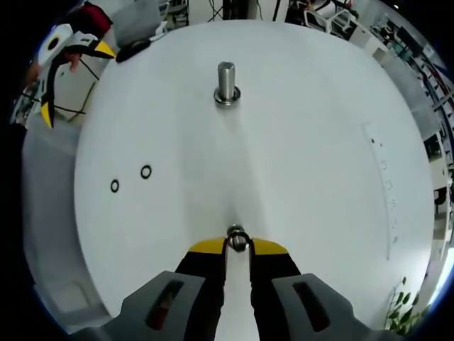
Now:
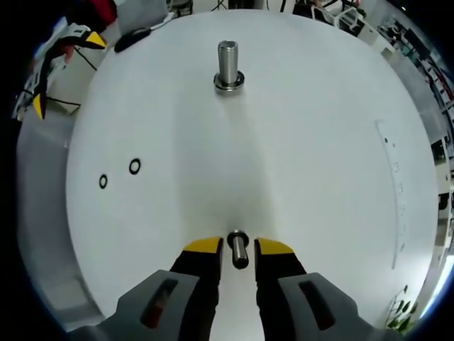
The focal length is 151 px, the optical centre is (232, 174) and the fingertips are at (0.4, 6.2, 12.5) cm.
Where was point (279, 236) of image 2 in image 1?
[272, 235]
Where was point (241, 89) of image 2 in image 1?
[238, 103]
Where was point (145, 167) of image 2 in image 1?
[153, 173]
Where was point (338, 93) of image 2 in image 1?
[325, 99]
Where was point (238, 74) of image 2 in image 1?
[235, 90]
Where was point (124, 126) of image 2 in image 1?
[131, 136]
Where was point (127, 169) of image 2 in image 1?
[139, 175]
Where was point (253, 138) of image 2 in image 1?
[248, 146]
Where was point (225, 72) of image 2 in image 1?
[224, 88]
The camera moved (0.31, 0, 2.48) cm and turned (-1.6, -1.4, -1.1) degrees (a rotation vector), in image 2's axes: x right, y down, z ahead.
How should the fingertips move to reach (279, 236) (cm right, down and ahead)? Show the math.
Same point in image 1: (272, 235)
Lens distortion: small
Corrected for the turn = (272, 235) rotated by (1.6, 1.4, 1.1) degrees = (274, 231)
Shift in x = 274 − 279 = -5 px, too small to triangulate
Depth ≈ 13.4 cm
Right of the camera ≈ 4.6 cm
Down from the camera ≈ 6.1 cm
From the fingertips = (right, down, depth) − fingertips = (4.6, 6.1, 13.4) − (0.4, 6.2, 12.5) = (4.2, -0.1, 0.9) cm
Between the fingers? maybe
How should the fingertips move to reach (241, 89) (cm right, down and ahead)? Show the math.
Same point in image 1: (238, 103)
Lens distortion: too large to triangulate
Depth ≈ 16.5 cm
Right of the camera ≈ 1.1 cm
Down from the camera ≈ -10.3 cm
From the fingertips = (right, down, depth) − fingertips = (1.1, -10.3, 16.5) − (0.4, 6.2, 12.5) = (0.7, -16.5, 4.0) cm
Between the fingers? no
